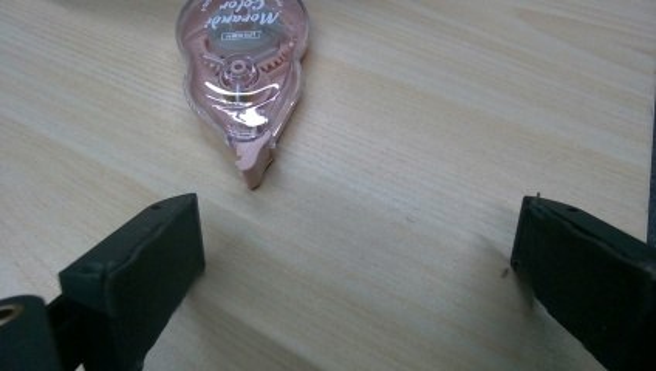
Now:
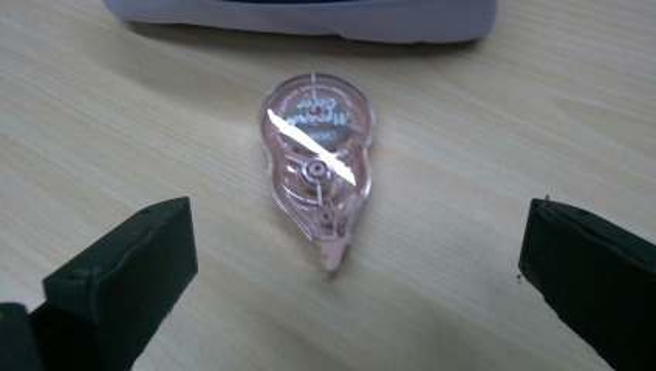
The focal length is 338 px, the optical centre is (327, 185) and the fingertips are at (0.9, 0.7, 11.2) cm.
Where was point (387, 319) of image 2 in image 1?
[315, 230]
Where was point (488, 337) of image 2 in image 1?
[430, 244]
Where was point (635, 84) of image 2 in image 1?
out of view
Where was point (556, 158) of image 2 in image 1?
[512, 65]
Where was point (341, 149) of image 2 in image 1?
[268, 50]
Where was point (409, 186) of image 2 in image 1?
[347, 93]
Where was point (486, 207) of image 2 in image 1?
[434, 114]
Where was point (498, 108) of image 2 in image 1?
[452, 18]
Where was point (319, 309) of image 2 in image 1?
[238, 222]
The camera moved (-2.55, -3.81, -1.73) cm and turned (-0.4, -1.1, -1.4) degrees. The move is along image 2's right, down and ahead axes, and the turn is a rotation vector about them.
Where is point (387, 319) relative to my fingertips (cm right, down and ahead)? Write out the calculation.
In image 1: (315, 230)
Lens distortion: small
Without the rotation = (315, 230) rotated by (0.4, 1.1, 1.4) degrees = (320, 227)
Shift in y = 227 - 319 = -92 px
Pixels from centre = 227 - 185 = 42 px
Depth = (focal length * move down - pixels from centre * move ahead) / shift = (338 * (-3.81) - 42 * (-1.73)) / (-92) = (-1287.78 - (-72.66)) / (-92) = -1215.12 / (-92) = 13.2 cm
Right of the camera = (x - centre x) * depth / focal length = (387 - 327) * 13.2 / 338 = 2.3 cm
Down from the camera = (y - centre y) * depth / focal length = (319 - 185) * 13.2 / 338 = 5.2 cm
From the fingertips = (right, down, depth) - fingertips = (2.3, 5.2, 13.2) - (0.9, 0.7, 11.2) = (1.4, 4.5, 2.0) cm
Between the fingers? no
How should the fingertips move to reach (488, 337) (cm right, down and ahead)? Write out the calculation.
In image 1: (430, 244)
Lens distortion: small
Without the rotation = (430, 244) rotated by (0.4, 1.1, 1.4) degrees = (436, 245)
Shift in y = 245 - 337 = -92 px
Pixels from centre = 245 - 185 = 60 px
Depth = (focal length * move down - pixels from centre * move ahead) / shift = (338 * (-3.81) - 60 * (-1.73)) / (-92) = (-1287.78 - (-103.8)) / (-92) = -1183.98 / (-92) = 12.9 cm
Right of the camera = (x - centre x) * depth / focal length = (488 - 327) * 12.9 / 338 = 6.1 cm
Down from the camera = (y - centre y) * depth / focal length = (337 - 185) * 12.9 / 338 = 5.8 cm
From the fingertips = (right, down, depth) - fingertips = (6.1, 5.8, 12.9) - (0.9, 0.7, 11.2) = (5.2, 5.1, 1.7) cm
Between the fingers? no
